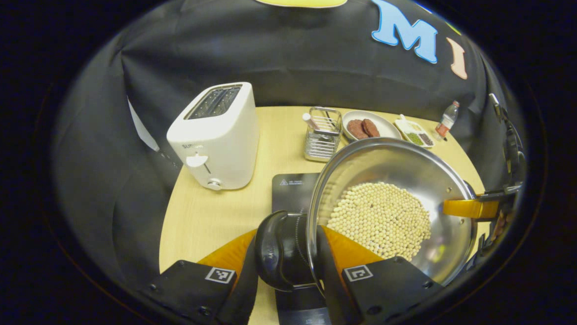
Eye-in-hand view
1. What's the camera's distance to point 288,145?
Point 288,145 has a depth from the camera of 16.7 inches.
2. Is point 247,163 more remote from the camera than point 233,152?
Yep
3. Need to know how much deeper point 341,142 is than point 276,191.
From the camera, point 341,142 is more distant than point 276,191 by 6.7 inches.
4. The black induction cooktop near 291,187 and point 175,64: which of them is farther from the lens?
Of the black induction cooktop near 291,187 and point 175,64, the more distant from the viewpoint is point 175,64.
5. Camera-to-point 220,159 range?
In camera coordinates, point 220,159 has a depth of 9.3 inches.
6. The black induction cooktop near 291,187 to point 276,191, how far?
The vector from the black induction cooktop near 291,187 to point 276,191 has a length of 1.1 inches.
